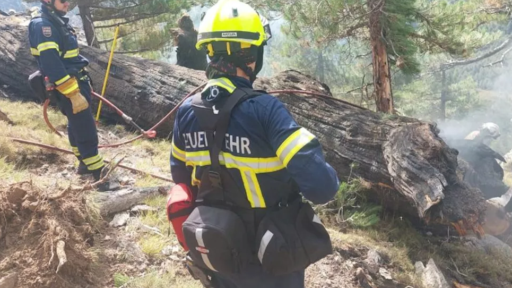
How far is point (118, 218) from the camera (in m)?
3.212
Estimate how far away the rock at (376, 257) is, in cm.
335.4
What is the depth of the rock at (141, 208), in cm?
339.6
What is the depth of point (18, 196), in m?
2.580
